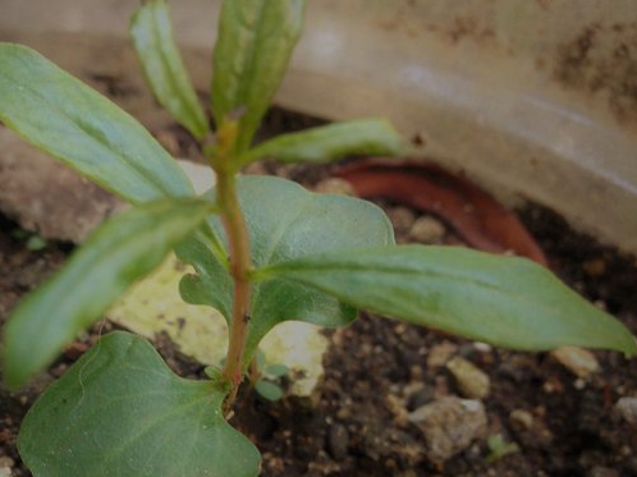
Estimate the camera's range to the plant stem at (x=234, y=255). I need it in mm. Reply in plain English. 106 mm or so.
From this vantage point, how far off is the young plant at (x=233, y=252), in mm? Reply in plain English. The depth is 106 mm.
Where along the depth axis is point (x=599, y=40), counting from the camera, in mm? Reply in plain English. It's roughly 159 mm from the lens.
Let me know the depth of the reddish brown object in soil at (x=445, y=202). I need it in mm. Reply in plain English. 165 mm from the camera.
